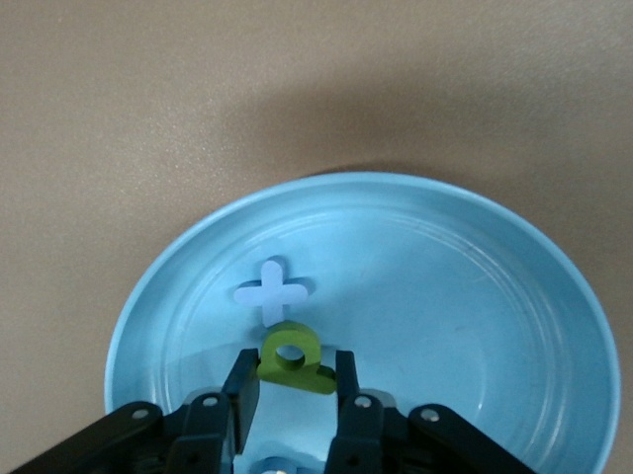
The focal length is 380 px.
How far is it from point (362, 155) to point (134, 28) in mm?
97

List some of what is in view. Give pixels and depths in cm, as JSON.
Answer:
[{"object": "sky blue plate", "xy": [475, 256], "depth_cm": 14.9}, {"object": "green lower-case letter", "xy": [295, 357], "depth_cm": 15.7}]

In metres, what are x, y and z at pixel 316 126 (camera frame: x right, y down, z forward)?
(-0.001, -0.044, 0.147)

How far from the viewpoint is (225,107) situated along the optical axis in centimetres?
14.6

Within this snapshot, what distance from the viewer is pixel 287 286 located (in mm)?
153

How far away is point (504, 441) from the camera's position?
0.171 m

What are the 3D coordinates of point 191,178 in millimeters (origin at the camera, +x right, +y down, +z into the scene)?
(-52, -25, 154)

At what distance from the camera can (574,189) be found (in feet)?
0.494

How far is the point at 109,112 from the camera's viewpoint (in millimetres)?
148

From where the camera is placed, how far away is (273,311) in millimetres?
157

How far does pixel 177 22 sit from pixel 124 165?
0.191 ft

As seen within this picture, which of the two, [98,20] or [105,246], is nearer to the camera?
[98,20]

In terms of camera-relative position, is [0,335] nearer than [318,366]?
No

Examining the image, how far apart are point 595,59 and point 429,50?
60mm

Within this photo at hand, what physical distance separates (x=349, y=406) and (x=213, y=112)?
11.6 cm

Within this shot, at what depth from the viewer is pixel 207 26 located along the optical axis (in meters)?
0.139

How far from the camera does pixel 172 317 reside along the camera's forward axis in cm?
15.7

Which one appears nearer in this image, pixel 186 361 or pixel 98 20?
pixel 98 20
